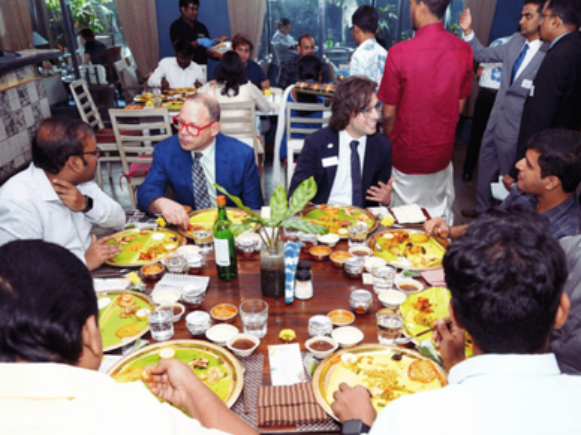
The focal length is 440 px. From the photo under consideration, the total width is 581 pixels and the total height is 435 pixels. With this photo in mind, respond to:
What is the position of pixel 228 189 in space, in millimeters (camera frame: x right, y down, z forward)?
(-426, -195, 3037)

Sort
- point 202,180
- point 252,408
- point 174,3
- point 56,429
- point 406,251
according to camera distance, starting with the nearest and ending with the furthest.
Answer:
point 56,429 → point 252,408 → point 406,251 → point 202,180 → point 174,3

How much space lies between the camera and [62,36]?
833cm

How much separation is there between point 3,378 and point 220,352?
78cm

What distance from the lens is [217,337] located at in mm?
1636

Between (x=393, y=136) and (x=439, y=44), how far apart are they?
78cm

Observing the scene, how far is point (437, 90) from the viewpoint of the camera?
330cm

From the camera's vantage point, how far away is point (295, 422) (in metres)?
1.26

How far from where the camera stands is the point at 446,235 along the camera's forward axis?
2.35m

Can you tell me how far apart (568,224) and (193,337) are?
1881 mm

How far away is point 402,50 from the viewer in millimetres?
3310

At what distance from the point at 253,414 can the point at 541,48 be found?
3652mm

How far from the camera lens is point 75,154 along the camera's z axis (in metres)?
2.20

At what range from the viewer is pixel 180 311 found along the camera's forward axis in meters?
1.77

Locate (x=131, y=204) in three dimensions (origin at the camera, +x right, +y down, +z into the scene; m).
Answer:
(-1.79, -0.15, 4.99)

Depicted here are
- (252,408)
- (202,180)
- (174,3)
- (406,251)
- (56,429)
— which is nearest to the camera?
(56,429)

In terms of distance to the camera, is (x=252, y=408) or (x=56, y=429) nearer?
(x=56, y=429)

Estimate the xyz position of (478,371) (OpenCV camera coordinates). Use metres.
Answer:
(0.44, 0.36, 0.98)

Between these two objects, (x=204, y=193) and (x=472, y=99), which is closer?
(x=204, y=193)

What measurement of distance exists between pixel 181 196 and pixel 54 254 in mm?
2089

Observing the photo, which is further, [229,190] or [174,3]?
[174,3]

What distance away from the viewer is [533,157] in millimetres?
2145

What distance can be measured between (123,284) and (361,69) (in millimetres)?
3373
